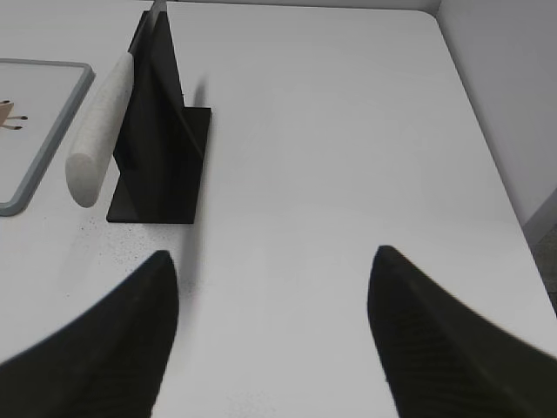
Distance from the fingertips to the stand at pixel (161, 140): twenty-nine centimetres.
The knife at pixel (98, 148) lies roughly eighteen centimetres from the fingertips.
